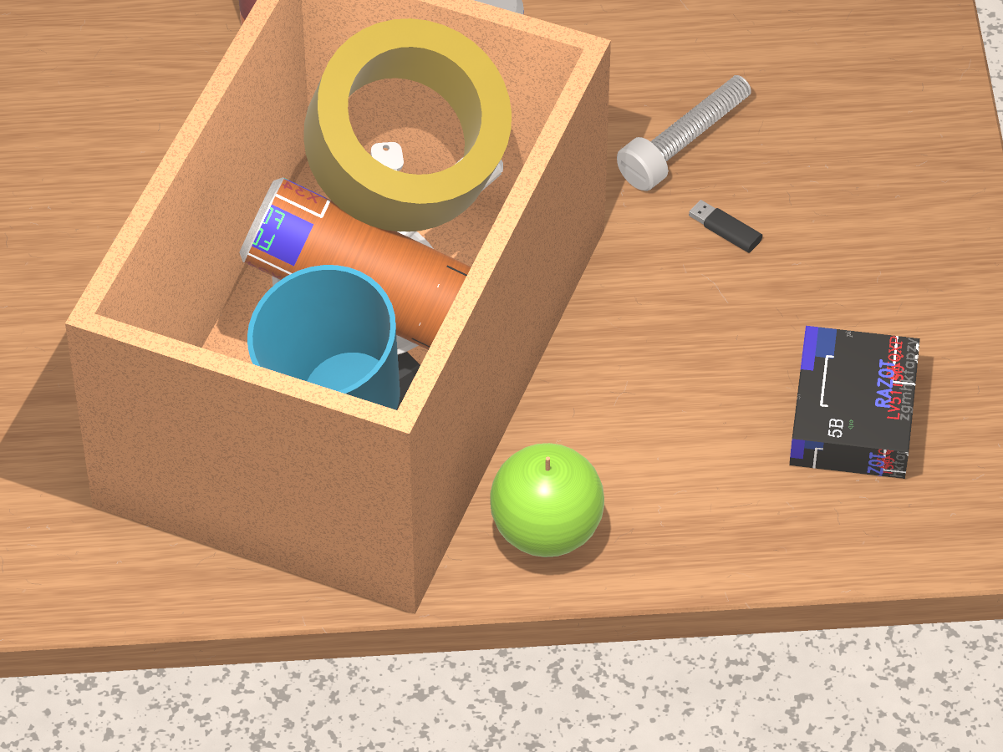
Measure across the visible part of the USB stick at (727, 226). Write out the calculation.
Actual size ≈ 4.7 cm
Opposite edges: (693, 207), (757, 244)
Size in the image = √((757 - 693)² + (244 - 207)²) = 74 px
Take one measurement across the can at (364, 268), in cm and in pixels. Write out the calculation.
Actual size ≈ 12.0 cm
Opposite edges: (255, 216), (449, 308)
Size in the image = √((449 - 255)² + (308 - 216)²) = 215 px
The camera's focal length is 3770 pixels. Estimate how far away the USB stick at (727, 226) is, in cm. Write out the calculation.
Depth = focal length × actual size / size in the image = 3770 × 4.7 / 74 = 239.4 cm
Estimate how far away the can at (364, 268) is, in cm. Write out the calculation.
Depth = focal length × actual size / size in the image = 3770 × 12.0 / 215 = 210.4 cm
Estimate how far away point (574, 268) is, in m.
2.24
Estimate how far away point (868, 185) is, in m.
2.30
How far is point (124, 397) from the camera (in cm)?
205.7
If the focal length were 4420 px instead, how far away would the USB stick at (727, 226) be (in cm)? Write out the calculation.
Depth = focal length × actual size / size in the image = 4420 × 4.7 / 74 = 280.7 cm
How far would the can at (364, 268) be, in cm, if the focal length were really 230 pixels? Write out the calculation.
Depth = focal length × actual size / size in the image = 230 × 12.0 / 215 = 12.8 cm
